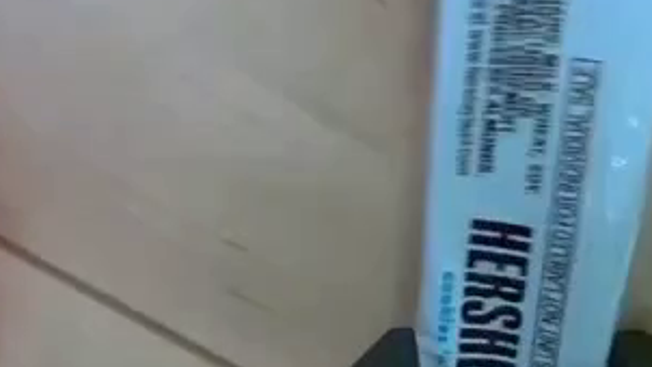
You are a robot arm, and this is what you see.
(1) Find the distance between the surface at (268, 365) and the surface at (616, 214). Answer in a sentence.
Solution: The straight-line distance between the surface at (268, 365) and the surface at (616, 214) is 5.9 centimetres.
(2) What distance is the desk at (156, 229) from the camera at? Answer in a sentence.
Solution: The desk at (156, 229) is at a depth of 11.4 centimetres.
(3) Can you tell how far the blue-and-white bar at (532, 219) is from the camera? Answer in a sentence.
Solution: The distance from the camera to the blue-and-white bar at (532, 219) comes out to 8.6 centimetres.
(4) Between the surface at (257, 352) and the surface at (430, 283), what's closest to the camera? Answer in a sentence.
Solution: Of the surface at (257, 352) and the surface at (430, 283), the one in front from the camera's view is the surface at (430, 283).
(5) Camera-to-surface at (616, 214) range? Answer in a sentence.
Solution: As far as I can tell, the surface at (616, 214) is 8.3 centimetres from the camera.
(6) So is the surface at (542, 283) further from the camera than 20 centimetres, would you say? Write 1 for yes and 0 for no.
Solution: 0
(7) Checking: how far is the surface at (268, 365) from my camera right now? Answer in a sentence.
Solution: From the viewpoint of this photo, the surface at (268, 365) is 11.3 centimetres away.
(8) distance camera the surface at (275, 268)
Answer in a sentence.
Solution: As far as I can tell, the surface at (275, 268) is 11.0 centimetres from the camera.
